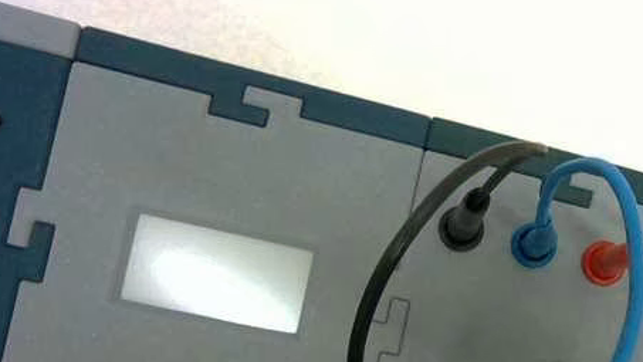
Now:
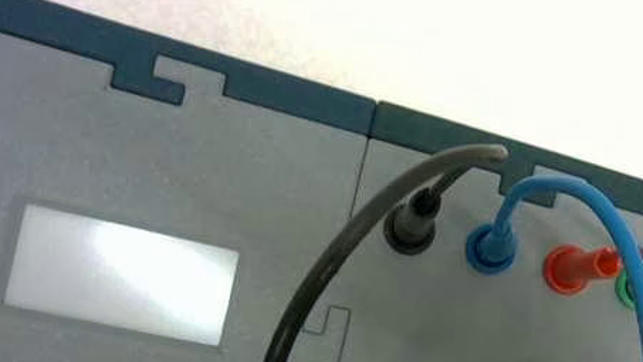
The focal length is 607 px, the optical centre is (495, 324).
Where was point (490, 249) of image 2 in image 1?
[533, 245]
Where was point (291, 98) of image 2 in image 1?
[358, 118]
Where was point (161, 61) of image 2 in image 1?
[249, 91]
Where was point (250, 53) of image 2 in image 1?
[318, 81]
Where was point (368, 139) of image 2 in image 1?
[424, 151]
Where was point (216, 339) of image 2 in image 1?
[294, 328]
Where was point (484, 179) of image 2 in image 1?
[527, 183]
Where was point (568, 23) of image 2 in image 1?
[601, 44]
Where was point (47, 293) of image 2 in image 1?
[155, 288]
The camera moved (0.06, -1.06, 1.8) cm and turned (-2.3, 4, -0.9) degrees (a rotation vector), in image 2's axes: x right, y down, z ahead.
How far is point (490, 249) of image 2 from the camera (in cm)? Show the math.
In image 1: (533, 245)
Lens distortion: small
With the camera's turn undone = (533, 245) rotated by (2.3, -4, 0.9) degrees = (492, 221)
Shift in y = 221 - 249 = -28 px
Pixels from centre = 221 - 324 = -103 px
Depth = (focal length * move down - pixels from centre * move ahead) / shift = (607 * (-1.06) - (-103) * 1.8) / (-28) = (-643.42 - (-185.4)) / (-28) = -458.02 / (-28) = 16.4 cm
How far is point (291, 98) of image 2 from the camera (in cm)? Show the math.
In image 1: (358, 118)
Lens distortion: small
With the camera's turn undone = (358, 118) rotated by (2.3, -4, 0.9) degrees = (314, 84)
Shift in x = 314 - 291 = 23 px
Pixels from centre = 314 - 495 = -181 px
Depth = (focal length * move right - pixels from centre * move ahead) / shift = (607 * 0.06 - (-181) * 1.8) / 23 = (36.42 - (-325.8)) / 23 = 362.22 / 23 = 15.7 cm
